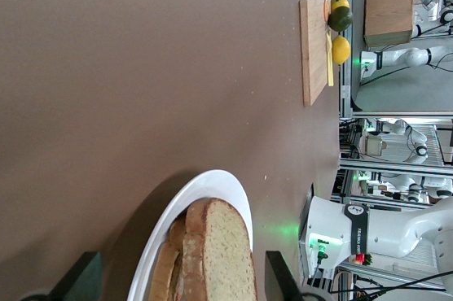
Does the TCP fall short of the plate @ <183, 199> after 2 inches along its heading? Yep.
